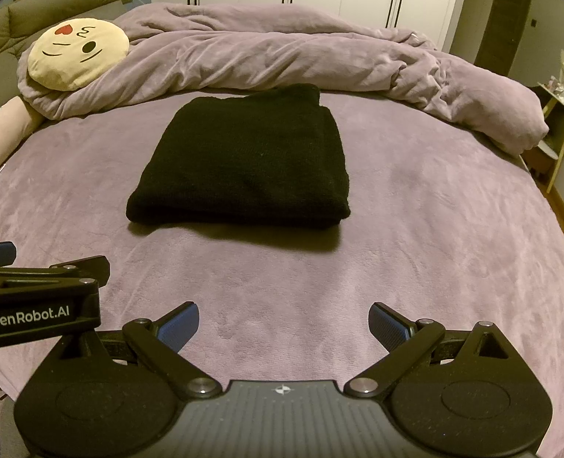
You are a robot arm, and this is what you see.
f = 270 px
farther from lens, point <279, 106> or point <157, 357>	point <279, 106>
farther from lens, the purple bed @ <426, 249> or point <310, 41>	point <310, 41>
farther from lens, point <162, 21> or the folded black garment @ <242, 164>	point <162, 21>
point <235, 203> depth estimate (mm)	285
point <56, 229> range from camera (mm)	303
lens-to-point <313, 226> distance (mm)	315
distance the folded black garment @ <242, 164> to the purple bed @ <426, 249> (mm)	250
